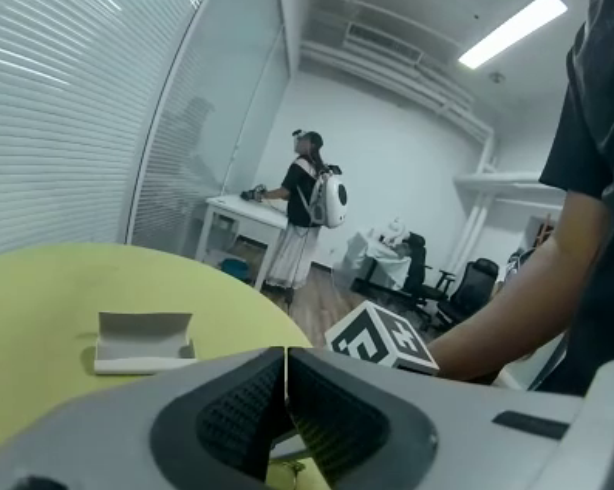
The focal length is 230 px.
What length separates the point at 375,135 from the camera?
2798 millimetres

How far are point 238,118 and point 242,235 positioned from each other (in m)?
1.803

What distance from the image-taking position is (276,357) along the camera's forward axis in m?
0.098

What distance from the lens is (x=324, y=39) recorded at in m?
2.189

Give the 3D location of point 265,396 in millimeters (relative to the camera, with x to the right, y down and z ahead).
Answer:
(-17, 65, 89)

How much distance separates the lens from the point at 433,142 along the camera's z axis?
9.256 feet

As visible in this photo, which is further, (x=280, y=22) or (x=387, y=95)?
(x=387, y=95)

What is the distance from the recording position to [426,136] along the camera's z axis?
2.799 m

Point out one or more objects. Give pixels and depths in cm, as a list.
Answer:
- case (146, 345): 33.5 cm

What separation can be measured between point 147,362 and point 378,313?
339 millimetres

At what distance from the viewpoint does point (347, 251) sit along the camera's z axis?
319.3 cm

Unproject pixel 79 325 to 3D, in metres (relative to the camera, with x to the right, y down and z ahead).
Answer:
(-0.389, 0.147, 0.288)

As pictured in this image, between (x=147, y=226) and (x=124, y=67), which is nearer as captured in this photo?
(x=124, y=67)

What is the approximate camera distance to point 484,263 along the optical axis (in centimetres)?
243.9

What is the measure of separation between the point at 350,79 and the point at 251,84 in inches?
68.01

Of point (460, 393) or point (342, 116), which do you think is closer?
point (460, 393)

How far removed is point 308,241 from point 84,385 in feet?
5.861

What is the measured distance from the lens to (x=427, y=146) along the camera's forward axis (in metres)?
2.835
